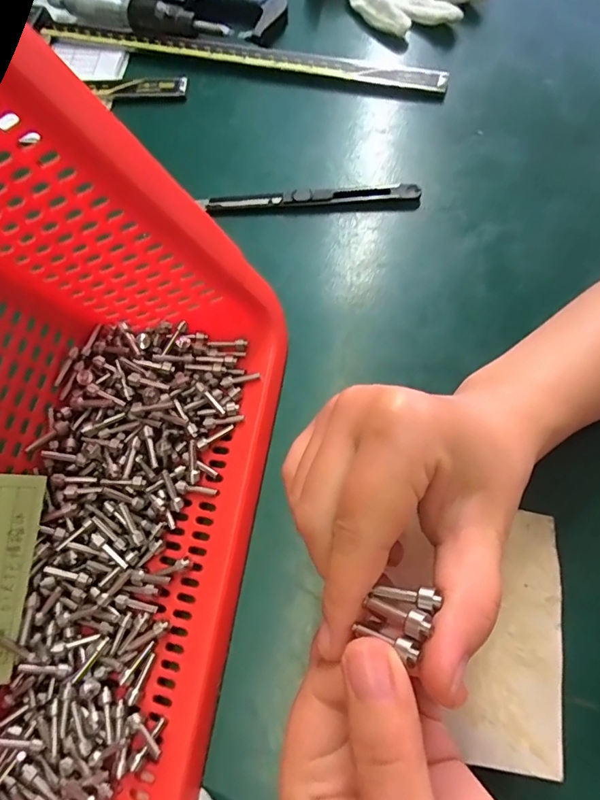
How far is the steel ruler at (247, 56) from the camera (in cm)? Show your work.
Edges: (45, 28), (447, 84)
Real size ≈ 29.9 cm
Apparent size = sqrt((447 - 45)^2 + (84 - 28)^2) = 406 px
Focal length ≈ 470 px
Depth = focal length * real size / apparent size = 470 * 29.9 / 406 = 34.6 cm
